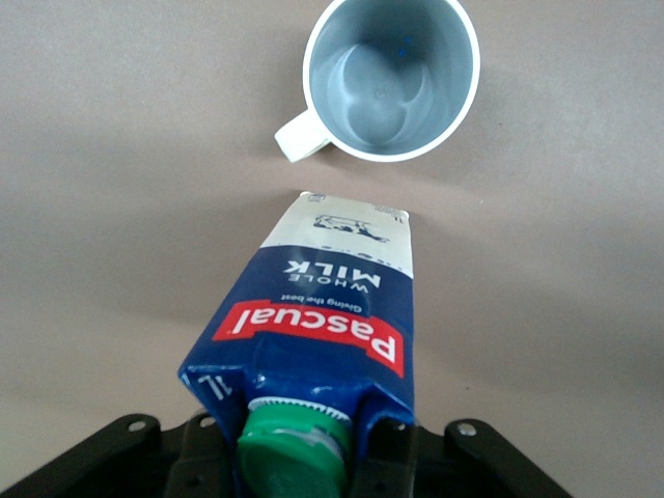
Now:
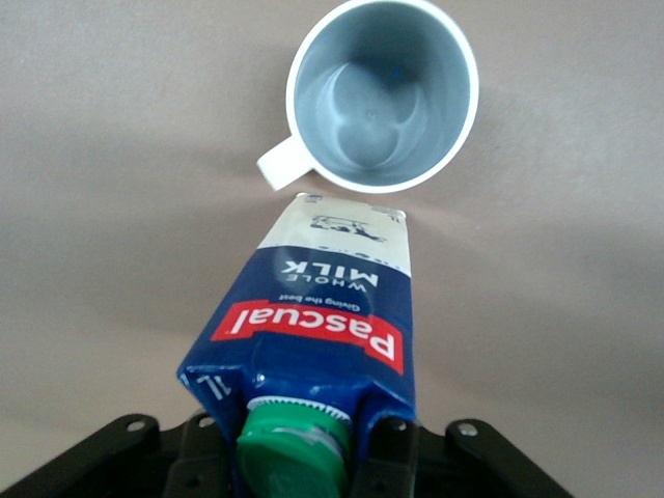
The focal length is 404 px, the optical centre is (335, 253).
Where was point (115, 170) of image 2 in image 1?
[138, 150]
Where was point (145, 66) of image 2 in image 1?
[166, 50]
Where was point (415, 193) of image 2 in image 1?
[421, 168]
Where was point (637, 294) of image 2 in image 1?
[635, 265]
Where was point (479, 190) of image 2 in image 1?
[483, 165]
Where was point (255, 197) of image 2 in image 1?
[270, 174]
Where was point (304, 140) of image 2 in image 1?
[318, 113]
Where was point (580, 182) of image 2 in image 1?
[580, 157]
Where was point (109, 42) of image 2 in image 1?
[132, 27]
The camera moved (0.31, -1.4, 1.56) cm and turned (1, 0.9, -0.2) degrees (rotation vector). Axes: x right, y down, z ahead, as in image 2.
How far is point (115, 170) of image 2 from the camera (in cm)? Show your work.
In image 1: (138, 150)
Lens distortion: small
With the camera's turn undone = (138, 150) rotated by (-1, -0.9, 0.2) degrees = (131, 156)
Shift in x = 131 − 115 = 16 px
Pixels from centre = 131 − 335 = -204 px
Depth = (focal length × move right − pixels from centre × move ahead) / shift = (404 × 0.31 − (-204) × 1.56) / 16 = (125.24 − (-318.24)) / 16 = 443.48 / 16 = 27.7 cm
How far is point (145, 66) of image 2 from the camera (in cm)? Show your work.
In image 1: (166, 50)
Lens distortion: small
With the camera's turn undone = (166, 50) rotated by (-1, -0.9, 0.2) degrees = (161, 57)
Shift in x = 161 − 145 = 16 px
Pixels from centre = 161 − 335 = -174 px
Depth = (focal length × move right − pixels from centre × move ahead) / shift = (404 × 0.31 − (-174) × 1.56) / 16 = (125.24 − (-271.44)) / 16 = 396.68 / 16 = 24.8 cm
